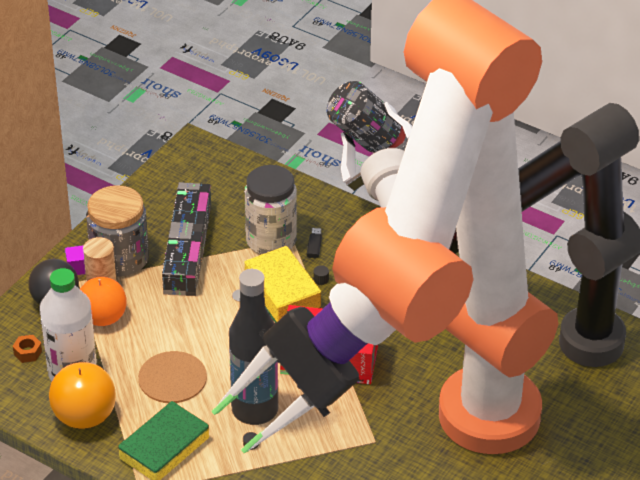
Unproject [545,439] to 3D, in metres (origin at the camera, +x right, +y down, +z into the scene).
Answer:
(0.283, 0.250, 2.579)

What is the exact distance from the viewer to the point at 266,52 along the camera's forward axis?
4.202 meters

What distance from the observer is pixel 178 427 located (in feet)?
8.379

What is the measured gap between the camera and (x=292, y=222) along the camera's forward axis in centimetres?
278.7

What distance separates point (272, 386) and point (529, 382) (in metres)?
0.327

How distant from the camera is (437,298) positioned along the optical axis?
206.6cm

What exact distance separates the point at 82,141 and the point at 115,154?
0.252 ft

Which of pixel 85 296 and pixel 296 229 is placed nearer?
pixel 85 296

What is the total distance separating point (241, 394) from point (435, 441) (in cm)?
25.0

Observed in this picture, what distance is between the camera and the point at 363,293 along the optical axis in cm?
207.9

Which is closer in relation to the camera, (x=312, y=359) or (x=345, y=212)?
(x=312, y=359)

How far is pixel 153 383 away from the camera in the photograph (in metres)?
2.636

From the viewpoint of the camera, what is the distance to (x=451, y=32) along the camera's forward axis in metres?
2.105

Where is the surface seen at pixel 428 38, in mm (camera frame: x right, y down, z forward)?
(112, -208, 2118)

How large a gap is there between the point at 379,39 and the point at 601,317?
1.598 meters

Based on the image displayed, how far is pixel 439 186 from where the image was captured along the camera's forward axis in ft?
6.824

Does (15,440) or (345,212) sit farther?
(345,212)

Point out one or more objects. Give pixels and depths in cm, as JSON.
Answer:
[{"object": "jar", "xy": [270, 209], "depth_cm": 274.9}, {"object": "coaster", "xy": [172, 377], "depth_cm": 264.4}]
